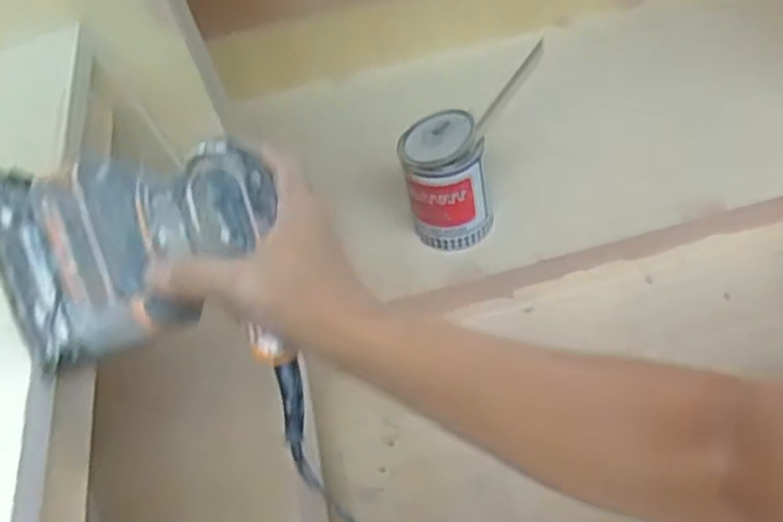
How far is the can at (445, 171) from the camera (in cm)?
91.7
